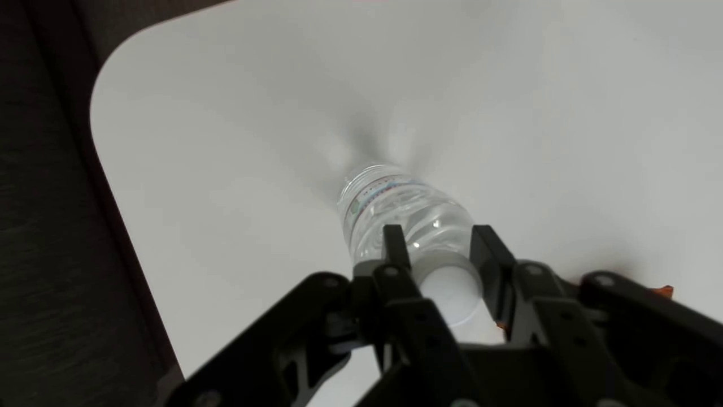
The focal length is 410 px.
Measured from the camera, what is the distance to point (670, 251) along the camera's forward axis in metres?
0.351

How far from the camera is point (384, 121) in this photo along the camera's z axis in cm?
33.5

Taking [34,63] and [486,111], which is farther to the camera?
[34,63]

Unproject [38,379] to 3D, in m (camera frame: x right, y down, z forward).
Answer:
(-0.539, 0.286, 0.686)

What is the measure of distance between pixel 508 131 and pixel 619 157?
95 mm

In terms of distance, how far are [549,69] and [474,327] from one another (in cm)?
22.2

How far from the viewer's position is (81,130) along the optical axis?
2.743 ft

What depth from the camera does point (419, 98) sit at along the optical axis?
33.2cm

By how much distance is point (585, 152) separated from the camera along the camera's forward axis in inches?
13.33

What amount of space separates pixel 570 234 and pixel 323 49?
25.3cm

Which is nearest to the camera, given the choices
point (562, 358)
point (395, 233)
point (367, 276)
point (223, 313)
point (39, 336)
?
point (562, 358)

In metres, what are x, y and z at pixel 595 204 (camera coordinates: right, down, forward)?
(0.192, -0.001, 0.345)

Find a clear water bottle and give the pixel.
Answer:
[390,204]

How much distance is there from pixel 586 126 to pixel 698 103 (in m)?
0.090

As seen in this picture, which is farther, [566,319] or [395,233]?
[395,233]

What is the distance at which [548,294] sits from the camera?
0.112 m

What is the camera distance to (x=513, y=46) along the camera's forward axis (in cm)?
32.6

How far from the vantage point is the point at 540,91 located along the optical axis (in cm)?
33.2
